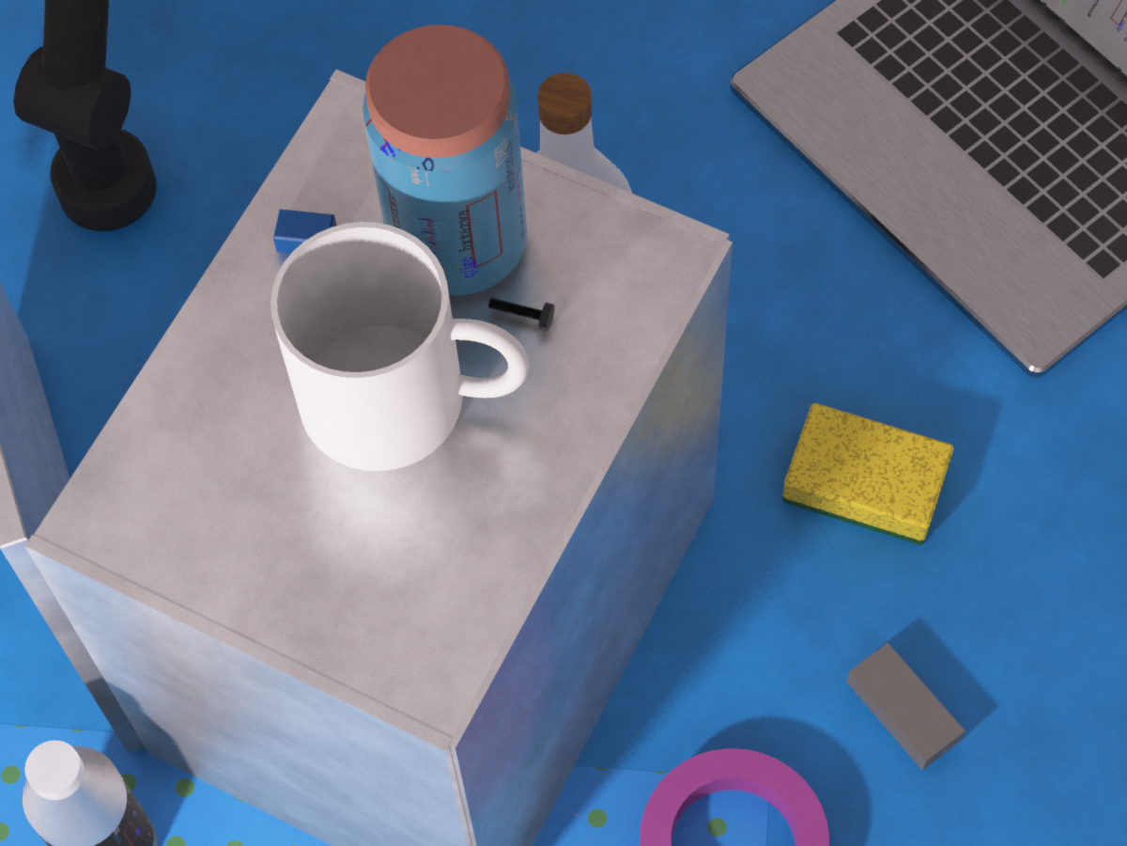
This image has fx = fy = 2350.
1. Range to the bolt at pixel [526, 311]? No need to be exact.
Approx. 120 centimeters
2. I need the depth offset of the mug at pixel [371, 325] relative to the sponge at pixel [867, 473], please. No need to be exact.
Approx. -29 centimeters
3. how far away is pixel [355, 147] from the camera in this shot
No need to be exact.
Approx. 126 centimeters
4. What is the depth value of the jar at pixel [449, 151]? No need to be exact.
Approx. 110 centimeters
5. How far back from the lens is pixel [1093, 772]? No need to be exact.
Approx. 144 centimeters
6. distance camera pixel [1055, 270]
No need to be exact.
Approx. 158 centimeters
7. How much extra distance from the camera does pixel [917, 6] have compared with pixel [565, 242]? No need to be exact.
Approx. 44 centimeters
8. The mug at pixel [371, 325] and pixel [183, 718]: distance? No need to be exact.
Approx. 27 centimeters
